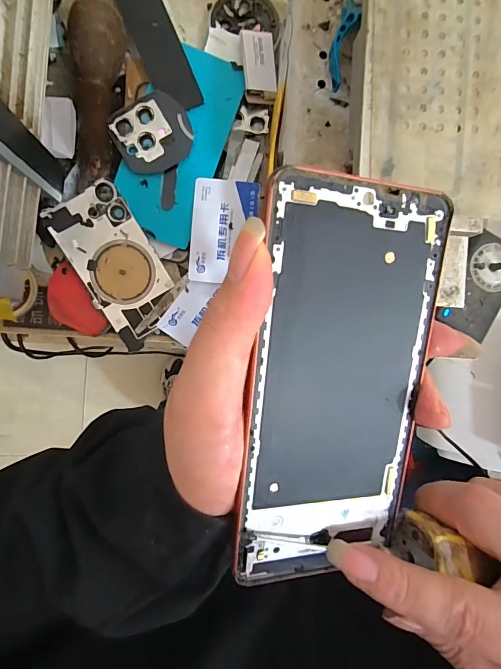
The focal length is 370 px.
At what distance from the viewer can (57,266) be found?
314mm

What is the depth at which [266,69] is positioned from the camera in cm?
30.9

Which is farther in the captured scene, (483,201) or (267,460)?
(483,201)

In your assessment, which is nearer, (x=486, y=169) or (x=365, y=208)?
(x=365, y=208)

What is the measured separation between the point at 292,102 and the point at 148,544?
27.8cm

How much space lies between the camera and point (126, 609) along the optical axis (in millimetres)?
153

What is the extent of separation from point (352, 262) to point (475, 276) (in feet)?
0.768

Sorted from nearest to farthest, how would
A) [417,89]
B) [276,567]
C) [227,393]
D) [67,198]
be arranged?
[227,393], [276,567], [417,89], [67,198]

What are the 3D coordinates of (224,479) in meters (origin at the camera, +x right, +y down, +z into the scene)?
(-0.009, 0.053, 0.137)

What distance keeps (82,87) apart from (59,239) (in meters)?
0.120

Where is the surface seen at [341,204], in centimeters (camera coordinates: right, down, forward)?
(3.3, -4.7, 13.4)

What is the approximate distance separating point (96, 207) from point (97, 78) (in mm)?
98

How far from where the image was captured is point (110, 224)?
308 millimetres

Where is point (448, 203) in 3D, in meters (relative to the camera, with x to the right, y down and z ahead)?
(0.077, -0.051, 0.145)

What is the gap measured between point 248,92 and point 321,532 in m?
0.327

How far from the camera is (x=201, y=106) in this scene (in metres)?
0.309

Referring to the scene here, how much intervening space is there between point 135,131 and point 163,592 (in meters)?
0.315

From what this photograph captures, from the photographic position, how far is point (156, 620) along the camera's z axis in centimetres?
16.1

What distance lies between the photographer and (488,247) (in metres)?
0.317

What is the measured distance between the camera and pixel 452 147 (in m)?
0.209

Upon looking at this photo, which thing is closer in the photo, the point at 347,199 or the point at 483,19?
the point at 347,199

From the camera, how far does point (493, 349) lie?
0.809 meters

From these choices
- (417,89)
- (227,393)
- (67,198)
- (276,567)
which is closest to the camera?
(227,393)
